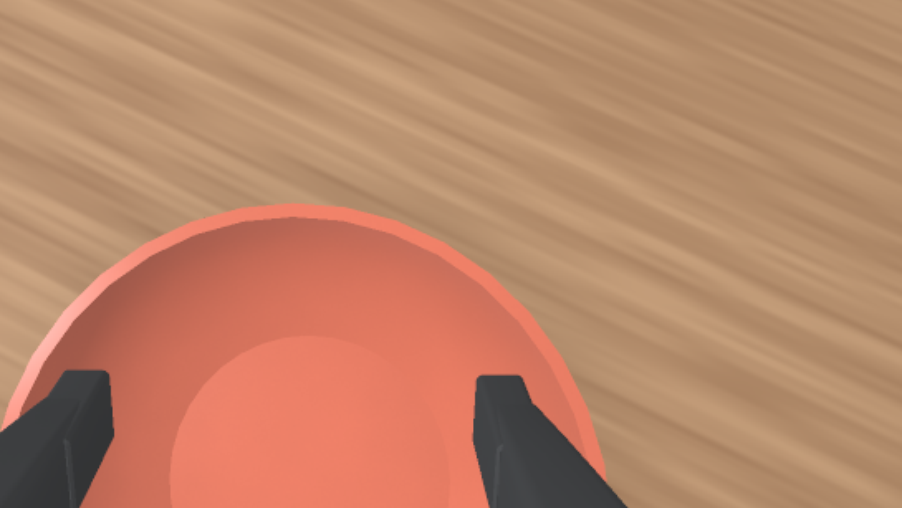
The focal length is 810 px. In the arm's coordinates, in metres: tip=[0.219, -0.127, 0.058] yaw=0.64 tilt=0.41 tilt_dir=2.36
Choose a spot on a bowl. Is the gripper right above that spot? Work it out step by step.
Bowl: pixel (295, 401)
Going straight down, the gripper lands at: (319, 375)
Offset right in the picture ~ -0.006 m
Offset up in the picture ~ -0.006 m
Picture right, in the arm's axes = (cos(yaw), sin(yaw)) = (cos(0.64), sin(0.64)) = (0.802, 0.597)
Picture up, in the arm's axes = (-sin(yaw), cos(yaw)) = (-0.597, 0.802)
Move = offset right * picture right + offset up * picture up = -0.006 * (0.802, 0.597) + (-0.006) * (-0.597, 0.802) = (-0.001, -0.008) m
Target = tip + move = (0.219, -0.127) + (-0.001, -0.008) = (0.218, -0.135) m
Length of the move = sqrt((-0.001)**2 + (-0.008)**2) = 0.008 m
Lined up (within 0.02 m)? 0.008 < 0.02, so yes
